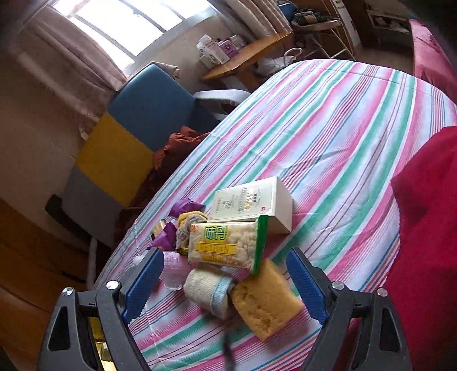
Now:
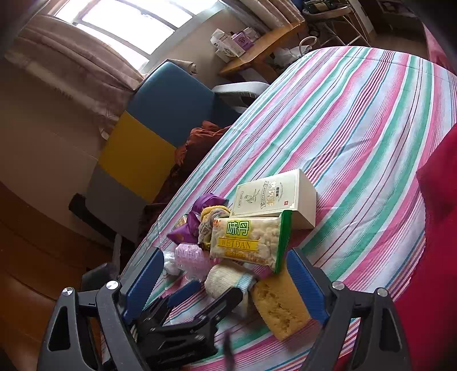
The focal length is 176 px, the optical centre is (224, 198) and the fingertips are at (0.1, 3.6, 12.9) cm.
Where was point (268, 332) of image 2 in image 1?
[250, 333]
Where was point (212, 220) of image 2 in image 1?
[190, 225]
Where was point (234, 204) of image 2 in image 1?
[211, 209]
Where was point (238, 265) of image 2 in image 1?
[215, 268]
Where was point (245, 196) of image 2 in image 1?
[223, 201]
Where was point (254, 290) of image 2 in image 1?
[233, 293]
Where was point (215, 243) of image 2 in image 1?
[193, 248]
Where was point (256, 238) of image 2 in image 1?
[234, 242]
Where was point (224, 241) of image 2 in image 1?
[201, 245]
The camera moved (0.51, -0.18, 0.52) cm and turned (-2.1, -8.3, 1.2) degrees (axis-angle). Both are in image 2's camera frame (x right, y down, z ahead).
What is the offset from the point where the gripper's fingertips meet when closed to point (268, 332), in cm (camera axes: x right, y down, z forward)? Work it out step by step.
In image 1: (250, 333)
Lens distortion: too large to triangulate
Depth: about 15.4 cm
Right of the camera: about 5.1 cm
Down from the camera: about 15.4 cm
From the fingertips = (right, down, depth) - fingertips = (5.1, 15.4, 15.4) - (0.1, 3.6, 12.9) = (5.0, 11.8, 2.5) cm
Between the fingers? no
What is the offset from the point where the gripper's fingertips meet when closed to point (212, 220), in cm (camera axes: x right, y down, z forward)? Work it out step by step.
In image 1: (190, 225)
Lens distortion: small
With the camera's turn undone = (190, 225) rotated by (2.1, 8.3, -1.2) degrees = (216, 218)
Parallax in x = 216 - 212 = 4 px, too small to triangulate
Depth: about 24.6 cm
Right of the camera = (x - centre x) * depth / focal length = (212 - 224) * 24.6 / 176 = -1.7 cm
Down from the camera = (y - centre y) * depth / focal length = (220 - 198) * 24.6 / 176 = 3.1 cm
From the fingertips = (right, down, depth) - fingertips = (-1.7, 3.1, 24.6) - (0.1, 3.6, 12.9) = (-1.8, -0.5, 11.7) cm
Between the fingers? no
